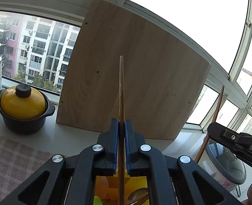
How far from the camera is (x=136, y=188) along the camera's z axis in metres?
0.217

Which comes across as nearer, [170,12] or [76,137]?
[76,137]

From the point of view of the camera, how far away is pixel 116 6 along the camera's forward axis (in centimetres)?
28.8

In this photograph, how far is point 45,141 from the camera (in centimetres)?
30.5

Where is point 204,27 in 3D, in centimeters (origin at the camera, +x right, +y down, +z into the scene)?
(41.7, -37.2, 48.8)

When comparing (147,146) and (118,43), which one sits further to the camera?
(118,43)

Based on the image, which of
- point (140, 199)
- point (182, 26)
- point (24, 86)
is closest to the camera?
point (140, 199)

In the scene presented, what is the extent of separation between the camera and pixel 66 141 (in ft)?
1.146

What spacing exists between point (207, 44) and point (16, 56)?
92.0 cm

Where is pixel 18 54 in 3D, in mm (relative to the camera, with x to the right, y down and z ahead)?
(-429, -183, 353)

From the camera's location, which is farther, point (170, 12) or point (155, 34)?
point (170, 12)

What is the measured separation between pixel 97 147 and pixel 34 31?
0.498 m

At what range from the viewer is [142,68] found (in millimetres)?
395

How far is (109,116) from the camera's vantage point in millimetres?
435

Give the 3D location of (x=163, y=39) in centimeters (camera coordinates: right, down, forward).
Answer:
(12.6, -20.2, 37.2)

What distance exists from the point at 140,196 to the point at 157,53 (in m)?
0.392

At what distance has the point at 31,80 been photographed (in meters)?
0.426

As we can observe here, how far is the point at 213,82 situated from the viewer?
593mm

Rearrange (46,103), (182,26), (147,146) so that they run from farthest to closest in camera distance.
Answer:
(182,26)
(46,103)
(147,146)

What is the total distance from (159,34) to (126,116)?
0.298m

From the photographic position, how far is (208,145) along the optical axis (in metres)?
0.364

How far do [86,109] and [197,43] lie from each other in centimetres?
59.6

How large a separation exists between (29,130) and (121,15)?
1.377 feet
